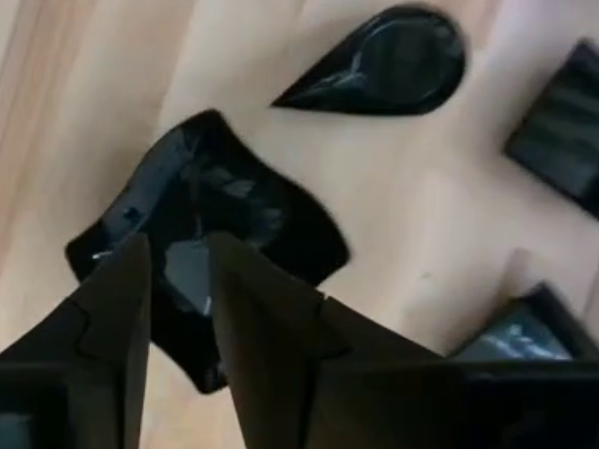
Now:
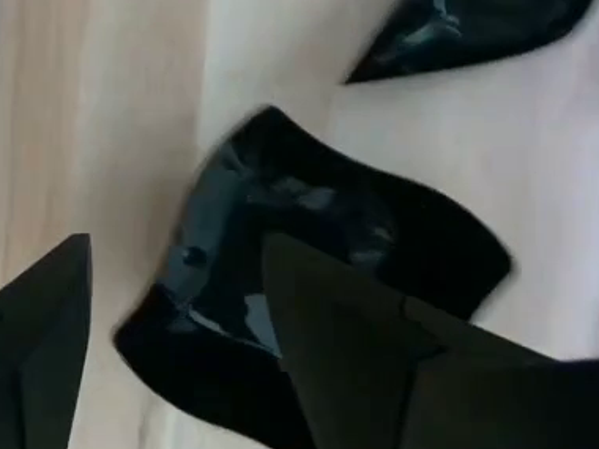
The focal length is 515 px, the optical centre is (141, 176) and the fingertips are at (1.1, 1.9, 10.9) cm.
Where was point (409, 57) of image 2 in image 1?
[322, 98]
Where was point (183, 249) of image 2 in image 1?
[126, 206]
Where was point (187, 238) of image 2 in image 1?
[131, 195]
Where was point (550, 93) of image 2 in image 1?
[414, 149]
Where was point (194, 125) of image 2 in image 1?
[158, 110]
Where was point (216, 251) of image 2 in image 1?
[151, 210]
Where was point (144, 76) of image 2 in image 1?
[128, 62]
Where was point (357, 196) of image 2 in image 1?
[265, 192]
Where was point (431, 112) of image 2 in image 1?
[329, 142]
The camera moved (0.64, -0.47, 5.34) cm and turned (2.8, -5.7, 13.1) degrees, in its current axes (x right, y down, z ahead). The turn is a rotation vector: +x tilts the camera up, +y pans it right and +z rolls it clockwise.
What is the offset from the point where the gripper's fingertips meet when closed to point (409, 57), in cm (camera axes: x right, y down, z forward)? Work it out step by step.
Same point in image 1: (322, 98)
Lens distortion: small
Corrected for the turn = (322, 98) rotated by (-2.8, 5.7, -13.1) degrees = (359, 75)
Disparity in x = 359 - 409 = -50 px
Pixels from centre = 359 - 141 = 218 px
Depth = (focal length × move right - pixels from centre × move ahead) / disparity = (515 × 0.64 - 218 × 5.34) / (-50) = (329.6 - 1164.12) / (-50) = -834.52 / (-50) = 16.7 cm
Right of the camera = (x - centre x) × depth / focal length = (409 - 141) × 16.7 / 515 = 8.7 cm
Down from the camera = (y - centre y) × depth / focal length = (57 - 176) × 16.7 / 515 = -3.9 cm
Offset = (right, down, depth) - fingertips = (8.7, -3.9, 16.7) - (1.1, 1.9, 10.9) = (7.6, -5.8, 5.8) cm
Would closing now pinch that exact spot? no
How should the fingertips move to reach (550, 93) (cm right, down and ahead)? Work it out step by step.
Same point in image 1: (414, 149)
Lens distortion: small
Corrected for the turn = (414, 149) rotated by (-2.8, 5.7, -13.1) degrees = (470, 103)
Disparity in x = 470 - 550 = -80 px
Pixels from centre = 470 - 141 = 329 px
Depth = (focal length × move right - pixels from centre × move ahead) / disparity = (515 × 0.64 - 329 × 5.34) / (-80) = (329.6 - 1756.86) / (-80) = -1427.26 / (-80) = 17.8 cm
Right of the camera ≈ 14.4 cm
Down from the camera ≈ -2.9 cm
Offset = (right, down, depth) - fingertips = (14.4, -2.9, 17.8) - (1.1, 1.9, 10.9) = (13.3, -4.8, 6.9) cm
Would closing now pinch that exact spot? no
